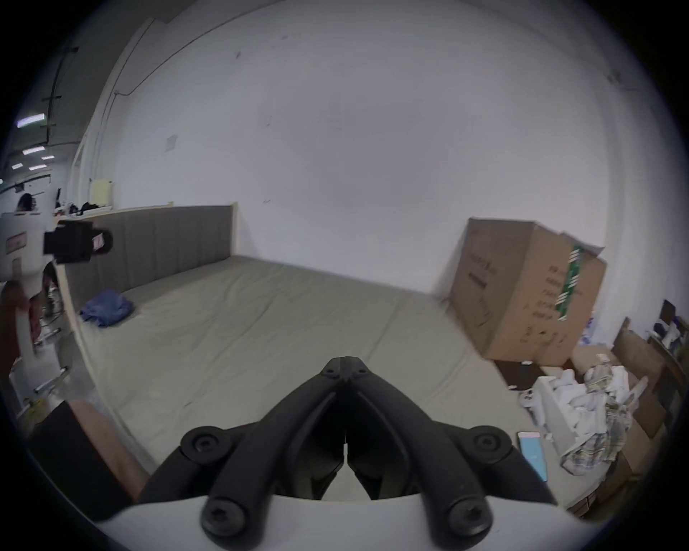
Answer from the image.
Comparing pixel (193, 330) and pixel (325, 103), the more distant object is pixel (325, 103).
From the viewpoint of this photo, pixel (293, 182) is 46.2 inches away.
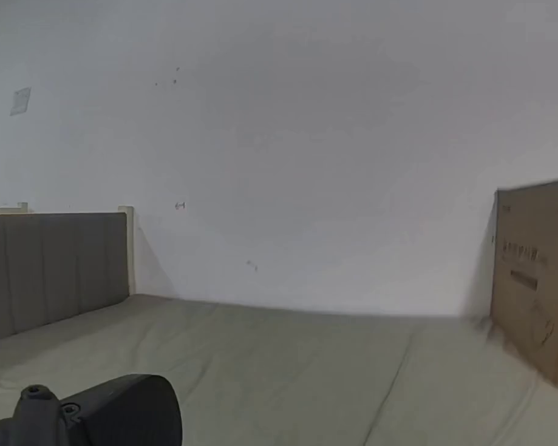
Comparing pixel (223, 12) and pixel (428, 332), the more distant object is pixel (223, 12).
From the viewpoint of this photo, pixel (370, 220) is 48.6 inches away.
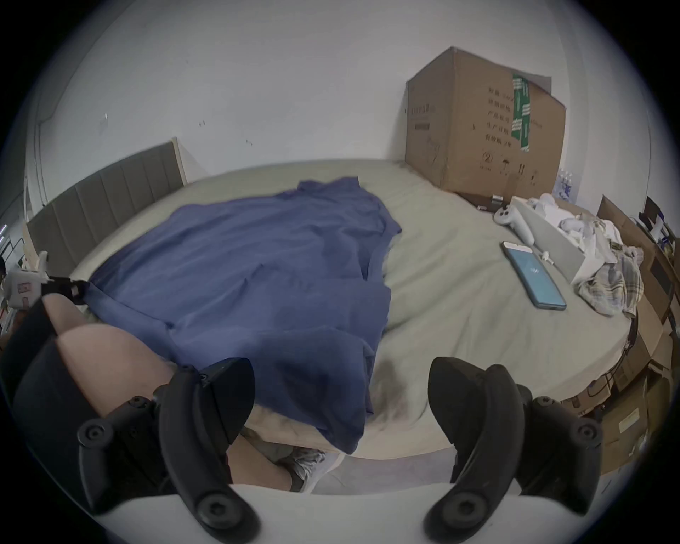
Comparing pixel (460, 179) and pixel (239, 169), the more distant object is pixel (239, 169).
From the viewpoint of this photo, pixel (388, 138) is 37.8 inches away.
